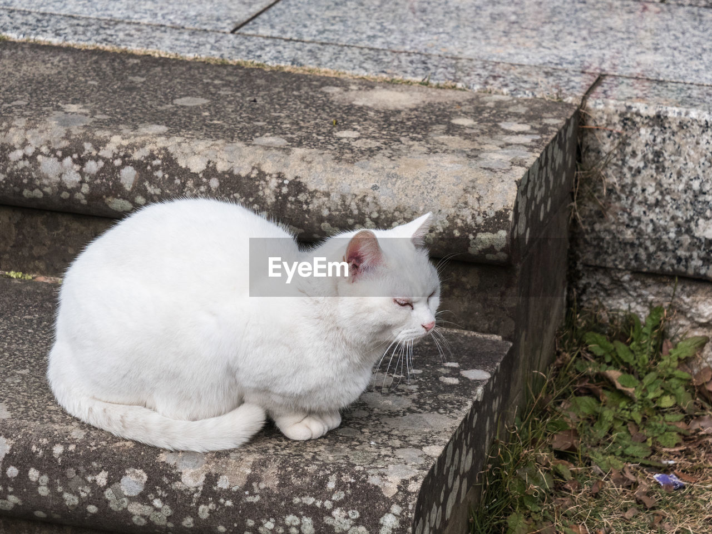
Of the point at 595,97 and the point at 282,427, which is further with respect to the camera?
the point at 595,97

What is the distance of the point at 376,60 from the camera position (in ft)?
10.1

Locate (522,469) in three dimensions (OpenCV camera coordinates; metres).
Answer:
(0.48, 0.59, 2.26)

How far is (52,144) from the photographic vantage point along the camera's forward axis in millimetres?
2316

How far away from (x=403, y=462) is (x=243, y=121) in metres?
1.31

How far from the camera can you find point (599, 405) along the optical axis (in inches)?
105

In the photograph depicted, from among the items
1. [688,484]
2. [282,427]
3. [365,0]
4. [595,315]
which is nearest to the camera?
[282,427]

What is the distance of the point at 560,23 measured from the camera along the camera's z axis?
359cm

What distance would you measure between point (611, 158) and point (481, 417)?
1.15 meters

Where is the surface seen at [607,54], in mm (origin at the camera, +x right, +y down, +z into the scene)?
(1036, -875, 3189)

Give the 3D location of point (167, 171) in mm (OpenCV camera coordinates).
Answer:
(-551, -277, 2260)

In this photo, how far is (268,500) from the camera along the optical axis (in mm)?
1621

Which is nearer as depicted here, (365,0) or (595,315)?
(595,315)

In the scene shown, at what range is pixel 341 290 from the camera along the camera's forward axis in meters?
1.62

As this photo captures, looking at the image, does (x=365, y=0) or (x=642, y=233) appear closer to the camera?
(x=642, y=233)

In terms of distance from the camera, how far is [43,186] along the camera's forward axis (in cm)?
232

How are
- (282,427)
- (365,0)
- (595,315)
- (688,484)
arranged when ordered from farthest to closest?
(365,0) > (595,315) > (688,484) > (282,427)

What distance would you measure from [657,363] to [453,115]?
3.77 feet

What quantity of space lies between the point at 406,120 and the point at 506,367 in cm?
89

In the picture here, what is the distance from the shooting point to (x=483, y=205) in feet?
6.79

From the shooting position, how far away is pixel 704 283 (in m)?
2.75

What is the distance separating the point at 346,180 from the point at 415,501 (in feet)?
3.10

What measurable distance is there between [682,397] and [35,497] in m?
2.05
